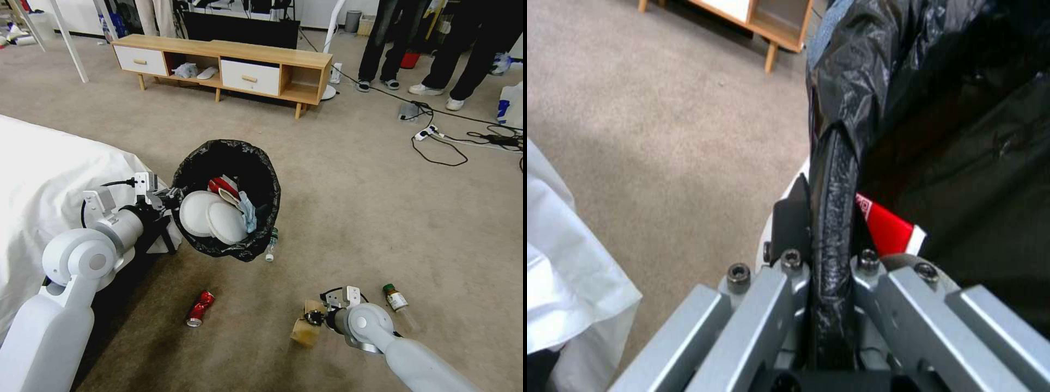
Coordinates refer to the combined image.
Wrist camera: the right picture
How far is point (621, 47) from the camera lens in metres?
1.150

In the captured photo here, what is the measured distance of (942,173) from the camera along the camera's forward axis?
0.209 meters

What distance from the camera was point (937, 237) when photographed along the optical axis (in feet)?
0.698

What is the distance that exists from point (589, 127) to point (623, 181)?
21.5 centimetres

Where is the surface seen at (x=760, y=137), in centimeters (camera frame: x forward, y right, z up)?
(110.6, -11.5, 18.3)

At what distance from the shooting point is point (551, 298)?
0.177m

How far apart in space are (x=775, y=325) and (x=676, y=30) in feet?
5.383

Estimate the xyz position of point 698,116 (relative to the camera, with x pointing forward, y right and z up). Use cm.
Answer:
(104.7, -35.3, 23.9)

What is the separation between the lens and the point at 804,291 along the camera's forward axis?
92mm

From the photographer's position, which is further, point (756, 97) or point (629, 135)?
point (756, 97)

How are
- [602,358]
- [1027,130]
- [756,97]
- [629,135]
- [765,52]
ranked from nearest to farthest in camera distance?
1. [1027,130]
2. [602,358]
3. [629,135]
4. [756,97]
5. [765,52]

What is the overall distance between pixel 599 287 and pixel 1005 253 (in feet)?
1.208

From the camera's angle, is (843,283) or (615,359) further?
(615,359)

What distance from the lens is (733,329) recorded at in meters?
0.069

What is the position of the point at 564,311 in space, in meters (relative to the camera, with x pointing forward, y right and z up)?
(0.183, -0.156, -0.060)

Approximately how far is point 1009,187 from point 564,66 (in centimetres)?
127.1

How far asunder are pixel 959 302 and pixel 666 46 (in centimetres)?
148.9

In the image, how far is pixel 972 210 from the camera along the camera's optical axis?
0.209m

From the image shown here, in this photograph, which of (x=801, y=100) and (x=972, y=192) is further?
(x=801, y=100)

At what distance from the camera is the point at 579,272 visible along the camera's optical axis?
248mm

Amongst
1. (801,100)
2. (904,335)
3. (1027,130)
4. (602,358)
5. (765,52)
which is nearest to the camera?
(904,335)

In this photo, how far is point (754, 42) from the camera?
1.716 meters

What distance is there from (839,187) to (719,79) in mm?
1304
